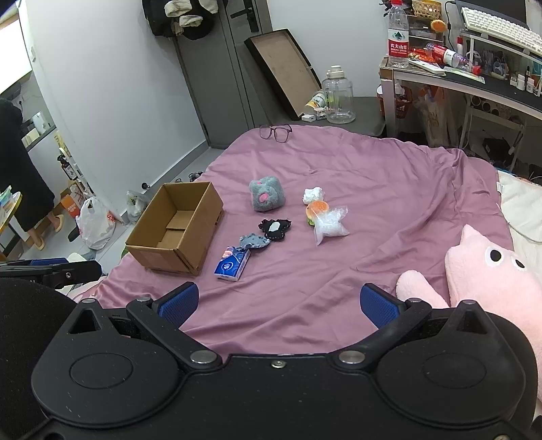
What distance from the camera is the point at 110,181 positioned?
132.4cm

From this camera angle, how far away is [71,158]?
1200 millimetres

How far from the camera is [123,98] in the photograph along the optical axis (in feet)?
3.98

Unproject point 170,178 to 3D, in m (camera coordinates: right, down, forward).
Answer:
(-0.775, -0.325, 1.689)

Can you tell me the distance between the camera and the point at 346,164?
0.66 m

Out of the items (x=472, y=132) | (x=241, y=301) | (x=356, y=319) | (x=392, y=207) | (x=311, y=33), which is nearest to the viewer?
(x=356, y=319)

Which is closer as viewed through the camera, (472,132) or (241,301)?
(241,301)

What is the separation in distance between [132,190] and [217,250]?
128.5cm

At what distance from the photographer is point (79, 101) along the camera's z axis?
3.171ft

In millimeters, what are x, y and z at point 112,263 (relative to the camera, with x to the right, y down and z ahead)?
(-965, 234, 1231)

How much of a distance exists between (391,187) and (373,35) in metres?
0.83

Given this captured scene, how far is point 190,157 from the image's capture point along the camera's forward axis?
1.80m

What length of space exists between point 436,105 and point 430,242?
0.71 metres

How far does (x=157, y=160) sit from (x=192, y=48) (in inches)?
32.43

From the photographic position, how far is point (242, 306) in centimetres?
42.6

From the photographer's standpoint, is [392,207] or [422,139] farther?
[422,139]

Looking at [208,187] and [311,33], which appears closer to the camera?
[208,187]

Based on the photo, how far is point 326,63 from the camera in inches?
42.32

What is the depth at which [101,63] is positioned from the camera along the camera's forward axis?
97.7 centimetres

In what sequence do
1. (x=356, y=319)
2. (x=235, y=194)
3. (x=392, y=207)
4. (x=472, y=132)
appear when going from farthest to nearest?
(x=472, y=132), (x=235, y=194), (x=392, y=207), (x=356, y=319)

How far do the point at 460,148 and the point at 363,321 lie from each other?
94.0cm

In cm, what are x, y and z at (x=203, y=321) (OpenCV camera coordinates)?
(-13.7, 18.0, 42.6)

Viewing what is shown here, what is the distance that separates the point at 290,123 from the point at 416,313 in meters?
1.02
